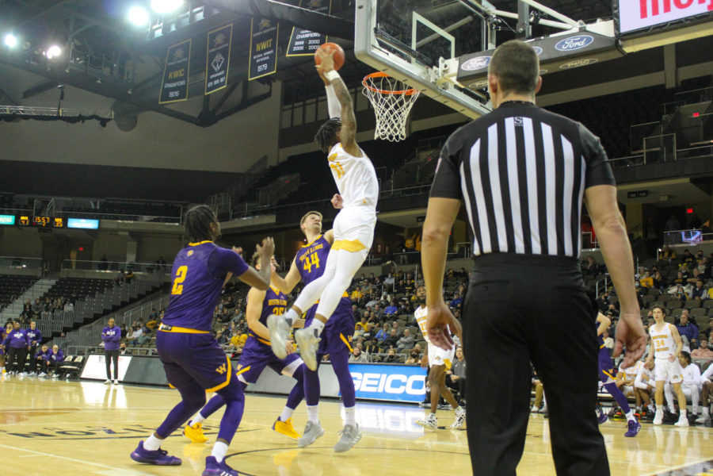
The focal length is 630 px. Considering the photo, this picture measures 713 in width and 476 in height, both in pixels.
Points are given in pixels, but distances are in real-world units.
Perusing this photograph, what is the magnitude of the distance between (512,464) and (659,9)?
6563 mm

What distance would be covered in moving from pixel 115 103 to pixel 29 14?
25.3 feet

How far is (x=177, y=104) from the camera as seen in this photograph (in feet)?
109

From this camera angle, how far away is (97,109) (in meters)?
31.2

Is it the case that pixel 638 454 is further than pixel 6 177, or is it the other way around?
pixel 6 177

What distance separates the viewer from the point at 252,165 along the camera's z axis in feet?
116

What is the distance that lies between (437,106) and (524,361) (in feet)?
95.3

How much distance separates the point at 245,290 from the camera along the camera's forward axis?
30.5 meters

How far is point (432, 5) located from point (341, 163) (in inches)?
178

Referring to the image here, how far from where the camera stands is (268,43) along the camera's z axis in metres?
19.6

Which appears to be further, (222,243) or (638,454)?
(222,243)

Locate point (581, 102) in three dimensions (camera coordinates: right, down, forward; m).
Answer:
(9.31, -5.60, 25.95)

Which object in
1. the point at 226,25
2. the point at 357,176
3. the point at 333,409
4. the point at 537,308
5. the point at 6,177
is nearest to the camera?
the point at 537,308

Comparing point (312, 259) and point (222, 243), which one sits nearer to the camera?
point (312, 259)

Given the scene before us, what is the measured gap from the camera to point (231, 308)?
27.2m

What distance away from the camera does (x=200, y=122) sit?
32.8m

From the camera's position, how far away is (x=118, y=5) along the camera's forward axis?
23.5m

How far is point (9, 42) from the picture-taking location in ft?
80.3

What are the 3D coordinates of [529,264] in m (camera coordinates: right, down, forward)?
(0.60, 0.09, 2.19)

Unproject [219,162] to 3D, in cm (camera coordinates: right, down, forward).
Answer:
(-768, -423, 3500)

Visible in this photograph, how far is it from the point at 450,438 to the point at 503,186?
5388mm

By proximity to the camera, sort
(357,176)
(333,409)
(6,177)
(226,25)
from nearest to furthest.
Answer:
(357,176) < (333,409) < (226,25) < (6,177)

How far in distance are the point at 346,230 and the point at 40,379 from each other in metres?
17.1
